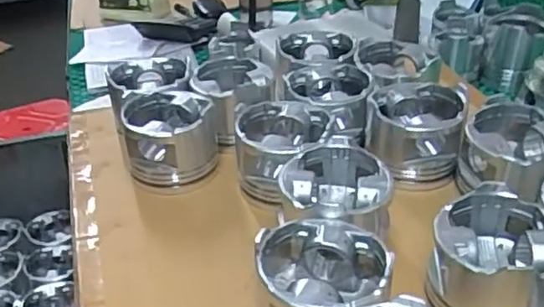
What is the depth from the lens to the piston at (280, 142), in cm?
64.3
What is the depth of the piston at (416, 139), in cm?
65.7
